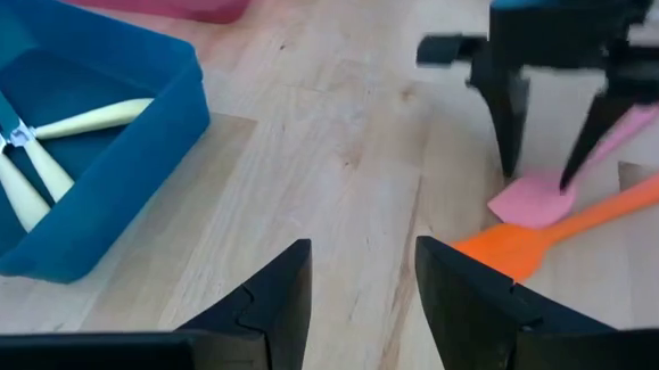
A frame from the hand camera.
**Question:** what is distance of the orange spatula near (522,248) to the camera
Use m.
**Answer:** 0.247 m.

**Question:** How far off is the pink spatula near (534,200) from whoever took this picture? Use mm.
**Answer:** 264 mm.

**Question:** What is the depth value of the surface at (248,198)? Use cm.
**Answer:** 27.6 cm.

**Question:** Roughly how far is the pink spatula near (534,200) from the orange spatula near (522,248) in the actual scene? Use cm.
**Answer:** 3.9 cm.

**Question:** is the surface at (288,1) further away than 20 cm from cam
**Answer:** Yes.

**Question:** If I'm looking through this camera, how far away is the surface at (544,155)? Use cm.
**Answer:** 28.6 cm.

